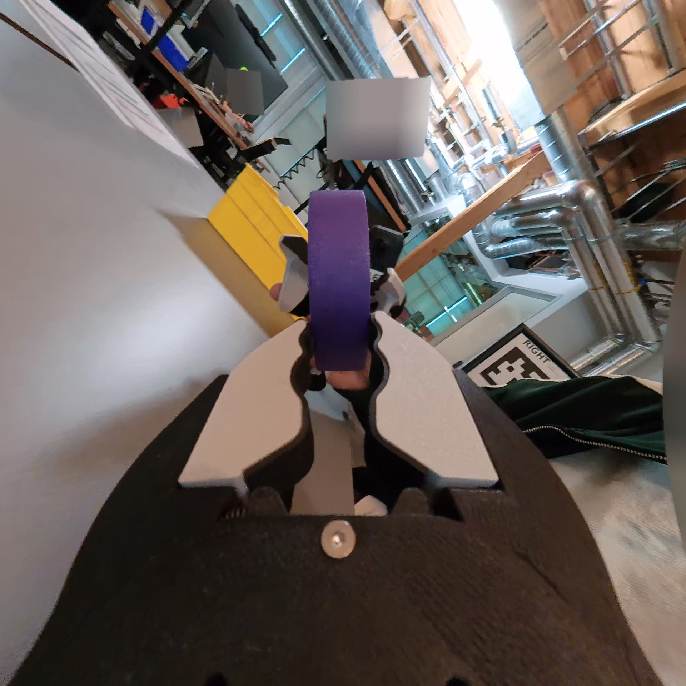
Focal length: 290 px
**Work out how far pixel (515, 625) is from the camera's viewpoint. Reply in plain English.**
Looking through the camera, pixel (515, 625) is about 4 cm away.

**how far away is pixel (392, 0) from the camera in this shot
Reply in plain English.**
The camera is separated from pixel (392, 0) by 348 cm.

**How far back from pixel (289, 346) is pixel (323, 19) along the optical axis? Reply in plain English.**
The camera's distance to pixel (323, 19) is greater than its distance to pixel (289, 346) by 412 cm.

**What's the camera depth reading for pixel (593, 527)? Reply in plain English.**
From the viewpoint of this photo, pixel (593, 527) is 26 cm away.

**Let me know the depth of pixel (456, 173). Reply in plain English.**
From the viewpoint of this photo, pixel (456, 173) is 409 cm away.

